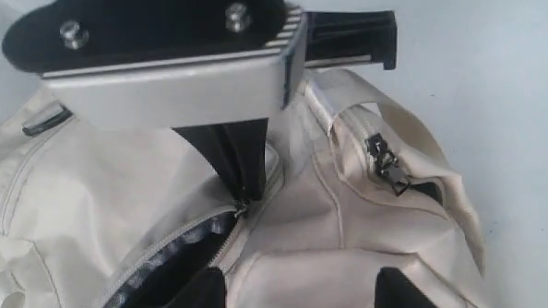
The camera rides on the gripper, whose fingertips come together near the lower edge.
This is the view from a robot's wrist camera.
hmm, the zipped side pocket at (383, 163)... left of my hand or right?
right

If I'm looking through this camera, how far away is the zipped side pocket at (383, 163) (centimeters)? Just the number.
21.6

